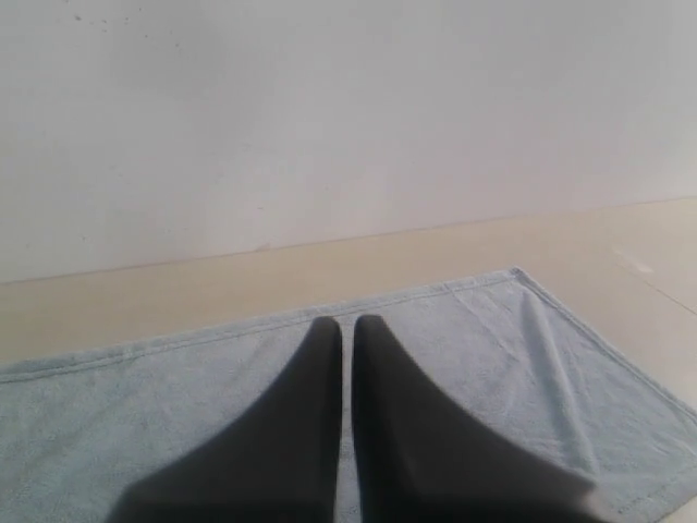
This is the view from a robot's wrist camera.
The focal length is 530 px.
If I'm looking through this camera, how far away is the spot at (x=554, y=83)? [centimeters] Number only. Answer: 83.0
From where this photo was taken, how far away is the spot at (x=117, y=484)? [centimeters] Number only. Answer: 40.4
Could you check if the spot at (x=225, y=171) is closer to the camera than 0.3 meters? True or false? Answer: false
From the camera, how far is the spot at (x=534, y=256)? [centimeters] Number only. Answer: 87.0
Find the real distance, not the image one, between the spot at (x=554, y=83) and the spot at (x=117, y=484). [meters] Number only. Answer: 0.774
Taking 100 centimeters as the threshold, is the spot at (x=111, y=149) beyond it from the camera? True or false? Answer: false
